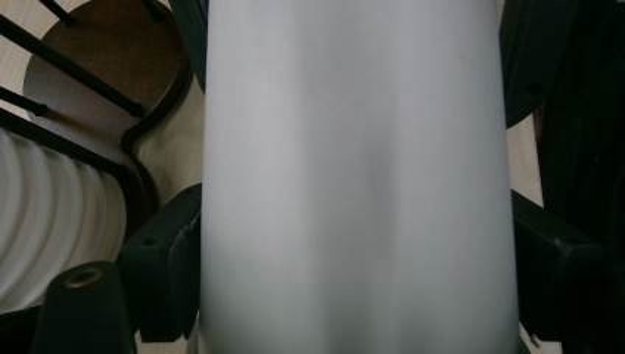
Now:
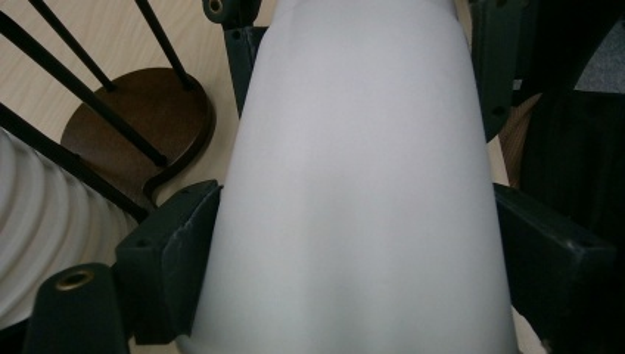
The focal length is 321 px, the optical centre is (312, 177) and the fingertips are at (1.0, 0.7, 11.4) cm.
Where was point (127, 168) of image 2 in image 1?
[100, 119]
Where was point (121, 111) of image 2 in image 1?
[85, 52]
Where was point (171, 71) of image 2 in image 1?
[137, 1]
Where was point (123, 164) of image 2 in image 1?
[95, 114]
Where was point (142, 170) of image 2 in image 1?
[117, 121]
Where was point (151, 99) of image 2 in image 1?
[117, 35]
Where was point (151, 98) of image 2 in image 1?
[117, 33]
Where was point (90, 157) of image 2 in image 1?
[58, 106]
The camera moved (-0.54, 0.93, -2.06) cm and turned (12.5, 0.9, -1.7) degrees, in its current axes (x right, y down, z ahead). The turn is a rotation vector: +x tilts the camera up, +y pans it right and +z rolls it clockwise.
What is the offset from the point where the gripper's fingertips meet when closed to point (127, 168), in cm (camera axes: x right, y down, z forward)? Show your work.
Same point in image 1: (100, 119)
Lens distortion: small
Corrected for the turn = (100, 119) rotated by (-12.5, -0.9, 1.7) degrees = (97, 183)
Shift in x = 97 − 127 = -30 px
Pixels from centre = 97 − 312 = -215 px
Depth = (focal length × move right − pixels from centre × move ahead) / shift = (321 × (-0.54) − (-215) × (-2.06)) / (-30) = (-173.34 − 442.9) / (-30) = -616.24 / (-30) = 20.5 cm
Right of the camera = (x − centre x) × depth / focal length = (127 − 312) × 20.5 / 321 = -11.8 cm
Down from the camera = (y − centre y) × depth / focal length = (168 − 177) × 20.5 / 321 = -0.6 cm
Offset = (right, down, depth) − fingertips = (-11.8, -0.6, 20.5) − (1.0, 0.7, 11.4) = (-12.8, -1.3, 9.1) cm
Between the fingers? no
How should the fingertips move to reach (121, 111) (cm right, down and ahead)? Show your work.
Same point in image 1: (85, 52)
Lens distortion: small
Corrected for the turn = (85, 52) rotated by (-12.5, -0.9, 1.7) degrees = (94, 120)
Shift in x = 94 − 121 = -27 px
Pixels from centre = 94 − 312 = -218 px
Depth = (focal length × move right − pixels from centre × move ahead) / shift = (321 × (-0.54) − (-218) × (-2.06)) / (-27) = (-173.34 − 449.08) / (-27) = -622.42 / (-27) = 23.1 cm
Right of the camera = (x − centre x) × depth / focal length = (121 − 312) × 23.1 / 321 = -13.7 cm
Down from the camera = (y − centre y) × depth / focal length = (111 − 177) × 23.1 / 321 = -4.7 cm
Offset = (right, down, depth) − fingertips = (-13.7, -4.7, 23.1) − (1.0, 0.7, 11.4) = (-14.7, -5.4, 11.7) cm
Between the fingers? no
